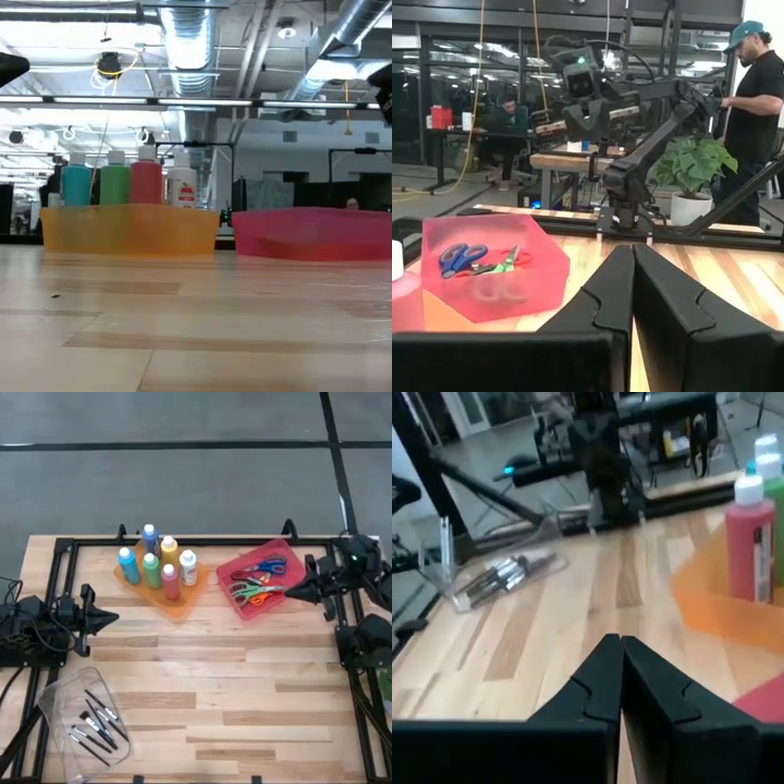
Input: Which sits in front relative to the camera, the spot at pixel [435, 212] or the spot at pixel [624, 278]? Return JSON.
Output: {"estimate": "spot at pixel [624, 278]"}
Input: Estimate the distance between the camera and the spot at pixel [697, 128]. Answer in cm. Return JSON.
Output: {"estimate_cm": 82.0}
Input: dist the spot at pixel [435, 212] to the spot at pixel [624, 278] (cm)? Return JSON.
Output: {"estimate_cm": 364.1}
Input: The spot at pixel [652, 296] closer than the spot at pixel [394, 323]? Return JSON.
Output: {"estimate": true}
